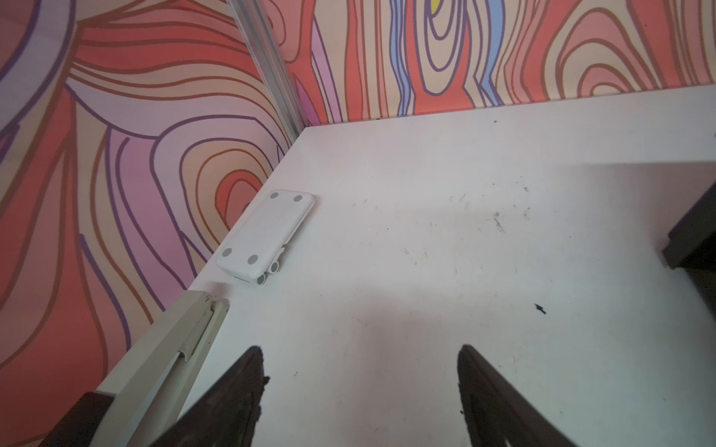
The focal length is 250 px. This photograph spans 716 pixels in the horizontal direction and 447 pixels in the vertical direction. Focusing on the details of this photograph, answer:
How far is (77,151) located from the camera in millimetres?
230

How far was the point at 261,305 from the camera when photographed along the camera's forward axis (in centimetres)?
23.7

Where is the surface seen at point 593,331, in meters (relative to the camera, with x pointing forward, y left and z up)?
(0.160, -0.149, -0.067)

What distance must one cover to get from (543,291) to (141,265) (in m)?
0.391

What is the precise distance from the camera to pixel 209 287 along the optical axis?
26.9 centimetres

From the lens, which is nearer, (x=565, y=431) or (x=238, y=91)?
(x=565, y=431)

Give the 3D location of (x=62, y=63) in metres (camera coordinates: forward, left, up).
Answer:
(0.220, 0.261, 0.129)

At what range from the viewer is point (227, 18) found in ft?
1.227

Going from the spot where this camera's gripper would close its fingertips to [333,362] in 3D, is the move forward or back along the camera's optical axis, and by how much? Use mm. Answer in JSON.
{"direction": "forward", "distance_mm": 93}

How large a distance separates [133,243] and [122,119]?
4.83 inches

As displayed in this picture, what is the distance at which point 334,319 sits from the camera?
210 millimetres

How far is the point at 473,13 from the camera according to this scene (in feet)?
1.087

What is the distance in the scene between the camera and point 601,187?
0.747 ft

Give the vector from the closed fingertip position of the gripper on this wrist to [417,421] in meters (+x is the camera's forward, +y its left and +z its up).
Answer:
(0.059, -0.036, -0.064)

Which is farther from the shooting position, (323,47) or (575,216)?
(323,47)

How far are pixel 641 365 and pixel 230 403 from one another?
0.702 feet

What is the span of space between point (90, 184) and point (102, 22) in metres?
0.148

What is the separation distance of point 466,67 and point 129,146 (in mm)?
438

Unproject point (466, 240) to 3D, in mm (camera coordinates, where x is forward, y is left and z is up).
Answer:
(227, -97, -17)

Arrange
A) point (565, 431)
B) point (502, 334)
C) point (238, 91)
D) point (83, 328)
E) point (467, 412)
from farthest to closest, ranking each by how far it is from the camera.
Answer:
point (238, 91) > point (83, 328) > point (502, 334) > point (565, 431) > point (467, 412)

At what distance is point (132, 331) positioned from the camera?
0.906 ft

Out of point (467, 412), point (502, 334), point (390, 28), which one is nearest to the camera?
point (467, 412)

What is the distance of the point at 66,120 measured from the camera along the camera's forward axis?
0.223m

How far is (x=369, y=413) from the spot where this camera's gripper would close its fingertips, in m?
0.095

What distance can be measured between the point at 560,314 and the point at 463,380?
5.10 inches

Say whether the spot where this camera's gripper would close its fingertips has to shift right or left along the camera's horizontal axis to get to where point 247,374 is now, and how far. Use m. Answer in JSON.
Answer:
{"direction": "left", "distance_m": 0.036}

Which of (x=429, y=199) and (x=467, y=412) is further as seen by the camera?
(x=429, y=199)
